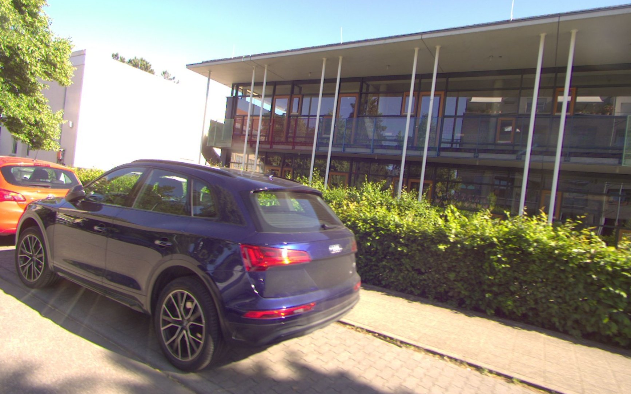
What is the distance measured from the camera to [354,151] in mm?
14396

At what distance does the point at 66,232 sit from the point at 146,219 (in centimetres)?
134

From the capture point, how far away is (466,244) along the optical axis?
17.5 ft

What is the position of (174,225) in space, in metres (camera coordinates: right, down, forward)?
(-1.23, 0.24, 3.17)

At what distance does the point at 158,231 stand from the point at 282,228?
43.8 inches

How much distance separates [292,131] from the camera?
16.1 metres

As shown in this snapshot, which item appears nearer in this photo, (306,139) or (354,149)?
(354,149)

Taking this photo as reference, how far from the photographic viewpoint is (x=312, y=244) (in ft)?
9.45

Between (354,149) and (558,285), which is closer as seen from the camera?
(558,285)

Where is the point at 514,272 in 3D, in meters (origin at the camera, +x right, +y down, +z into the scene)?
(2.85, 1.05, 5.04)

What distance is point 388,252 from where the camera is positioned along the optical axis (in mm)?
6136

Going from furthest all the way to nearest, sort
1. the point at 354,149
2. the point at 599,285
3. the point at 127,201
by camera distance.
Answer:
the point at 354,149 → the point at 599,285 → the point at 127,201

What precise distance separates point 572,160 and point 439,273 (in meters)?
7.69

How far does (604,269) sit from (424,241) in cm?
235

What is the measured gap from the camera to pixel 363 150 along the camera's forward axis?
14.2 metres

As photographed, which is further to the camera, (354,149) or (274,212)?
(354,149)

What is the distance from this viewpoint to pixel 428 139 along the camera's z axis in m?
12.2

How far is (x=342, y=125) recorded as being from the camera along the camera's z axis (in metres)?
14.7

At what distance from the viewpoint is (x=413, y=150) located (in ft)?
42.8

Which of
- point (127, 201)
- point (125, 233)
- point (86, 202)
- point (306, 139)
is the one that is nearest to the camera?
point (125, 233)

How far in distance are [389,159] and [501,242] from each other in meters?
10.4

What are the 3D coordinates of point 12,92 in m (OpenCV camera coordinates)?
(-8.76, -2.90, 10.73)

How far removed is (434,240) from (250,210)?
384 cm
